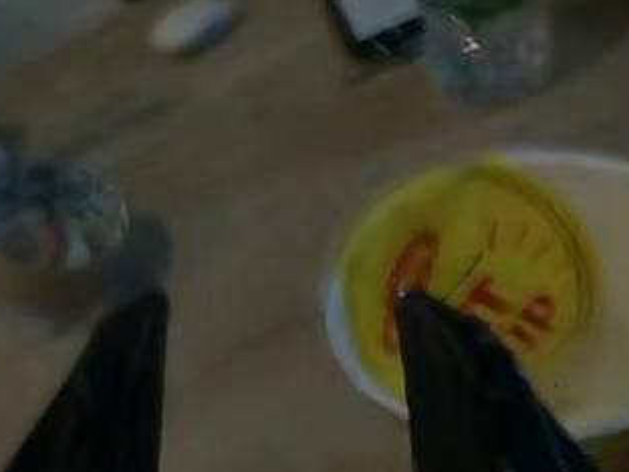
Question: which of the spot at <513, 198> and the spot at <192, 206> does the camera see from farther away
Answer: the spot at <192, 206>

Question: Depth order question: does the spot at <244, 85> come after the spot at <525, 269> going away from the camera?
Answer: yes

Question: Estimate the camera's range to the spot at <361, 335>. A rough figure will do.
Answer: 21 cm

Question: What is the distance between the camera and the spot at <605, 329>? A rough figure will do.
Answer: 21 cm

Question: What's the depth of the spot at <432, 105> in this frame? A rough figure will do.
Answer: 45 cm

